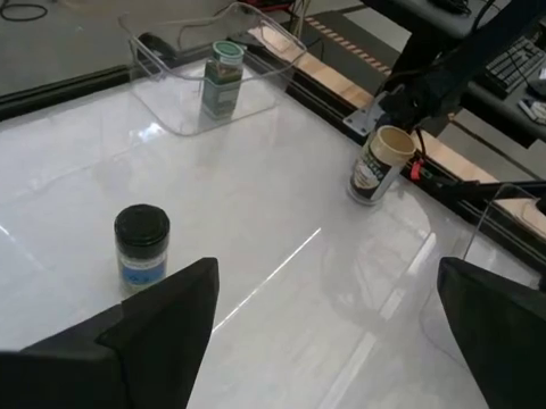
Which object has the greater depth, the black-lidded jar at pixel (142, 241) or the tan-lidded jar at pixel (378, 163)? -> The tan-lidded jar
How far away does point (22, 25) sit from the point where this was shot? Say it as you would aloud. -> Two thousand one hundred thirty-six millimetres
Distance, the tan-lidded jar at pixel (378, 163) to the black-lidded jar at pixel (142, 241)? Say it as you would aloud. -> Three hundred thirty-five millimetres
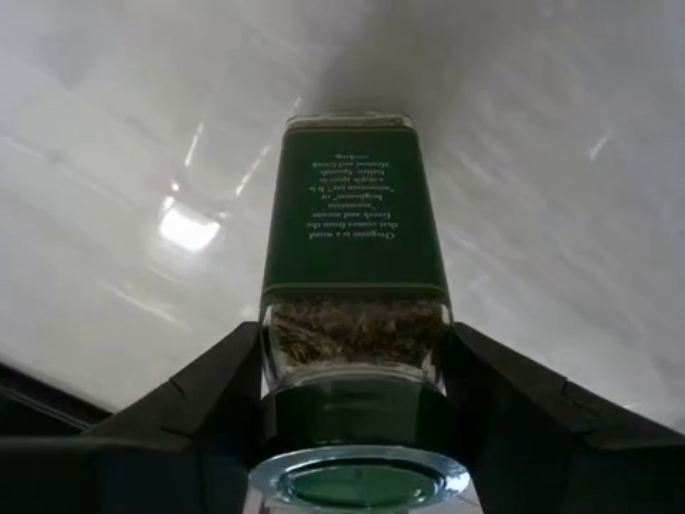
Which object has the greater depth, point (641, 320) or the green-lidded spice jar at pixel (353, 291)? -> Point (641, 320)
How far away does point (523, 180) sit from the point where this was shot? Say it as you would aloud. -> One hundred sixty-five millimetres
Distance, point (668, 253) to point (523, 180)? Say it as you would aloud. -> Sixty-two millimetres
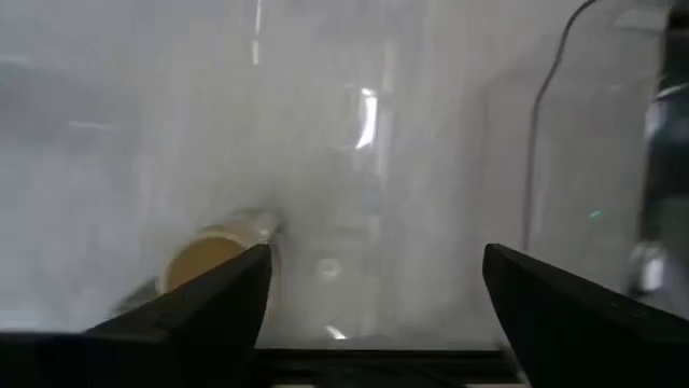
Which object has the greater depth, point (521, 78) or the tan-lidded spice jar at pixel (205, 259)? -> Point (521, 78)
How far away does point (107, 288) sit from the point where this was shot? Say it as you would aloud. -> Two hundred eighty-six millimetres
Distance, the tan-lidded spice jar at pixel (205, 259) to point (107, 288)? Say it as you would aloud. -> One hundred seventy-one millimetres
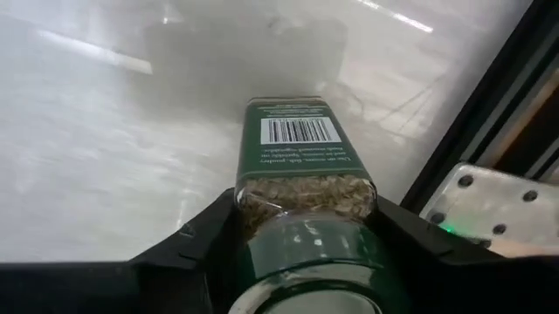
Which object has the greater depth, point (257, 167) or point (270, 14)? -> Point (270, 14)
How far away does point (233, 110) sit from the point where this was shot? Say it as you would aloud. -> One hundred sixty-three millimetres
Distance, point (272, 44) to the green-lidded spice jar at pixel (301, 187)? Say it as you would aloud. -> Ninety-two millimetres
